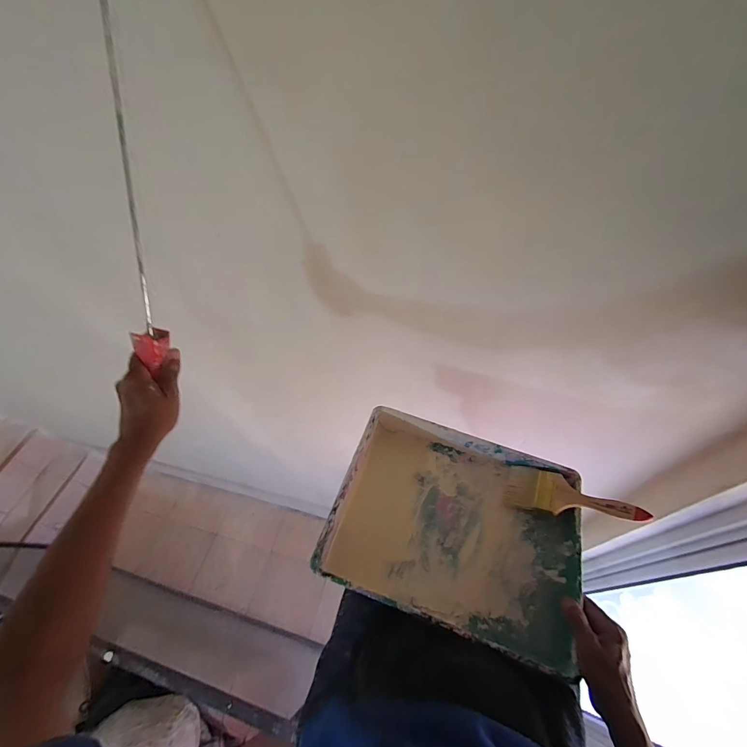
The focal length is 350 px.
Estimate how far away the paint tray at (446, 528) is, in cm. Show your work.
Edge pixels: (339, 488), (582, 590)
Actual span across the view: about 40.0 cm
Span in pixels = sqrt((582 - 339)^2 + (590 - 488)^2) = 264 px
Depth = focal length * actual span / span in pixels = 350 * 40.0 / 264 = 53.0 cm
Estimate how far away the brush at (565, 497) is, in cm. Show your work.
Edge pixels: (505, 489), (653, 516)
Actual span across the view: about 23.2 cm
Span in pixels = sqrt((653 - 505)^2 + (516 - 489)^2) = 150 px
Depth = focal length * actual span / span in pixels = 350 * 23.2 / 150 = 54.1 cm
